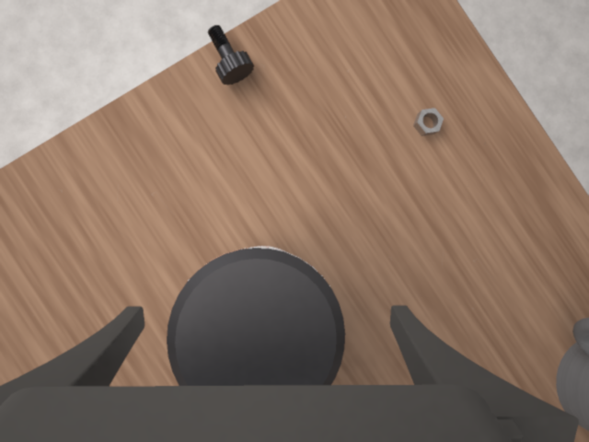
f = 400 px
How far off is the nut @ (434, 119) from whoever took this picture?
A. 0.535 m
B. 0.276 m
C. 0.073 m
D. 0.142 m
B
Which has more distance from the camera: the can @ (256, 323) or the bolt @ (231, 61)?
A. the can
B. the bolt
B
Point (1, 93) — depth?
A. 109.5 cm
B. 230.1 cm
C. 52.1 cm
A
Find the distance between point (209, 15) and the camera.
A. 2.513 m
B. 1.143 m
B
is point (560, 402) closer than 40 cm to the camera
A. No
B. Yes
B
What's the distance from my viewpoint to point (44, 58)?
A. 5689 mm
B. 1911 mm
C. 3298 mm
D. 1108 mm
D
